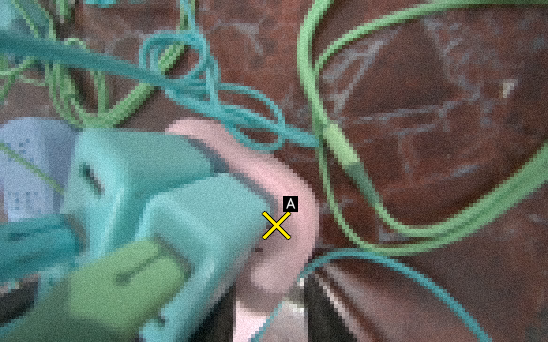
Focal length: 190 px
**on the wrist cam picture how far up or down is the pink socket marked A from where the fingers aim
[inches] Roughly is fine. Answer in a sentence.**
It's 1 inch up.

